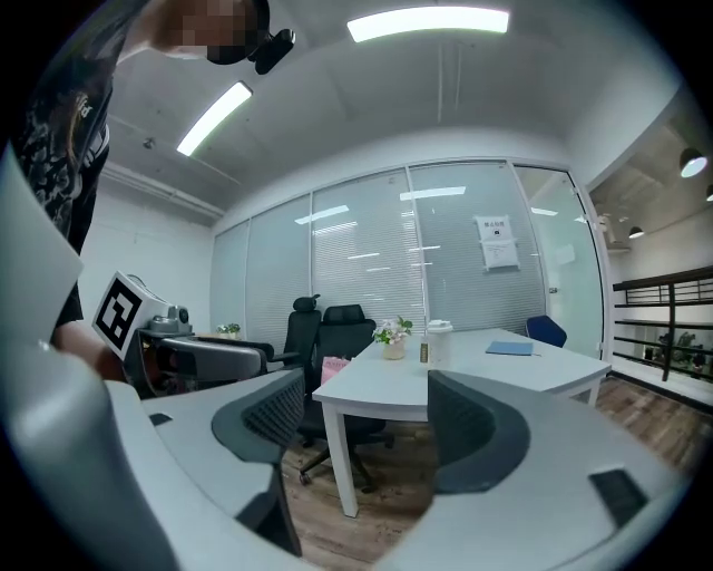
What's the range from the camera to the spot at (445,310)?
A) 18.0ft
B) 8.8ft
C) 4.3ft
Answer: C) 4.3ft
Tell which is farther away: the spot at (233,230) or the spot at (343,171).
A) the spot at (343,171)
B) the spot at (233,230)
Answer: B) the spot at (233,230)
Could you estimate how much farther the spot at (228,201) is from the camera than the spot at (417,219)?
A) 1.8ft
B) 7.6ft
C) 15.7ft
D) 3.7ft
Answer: D) 3.7ft
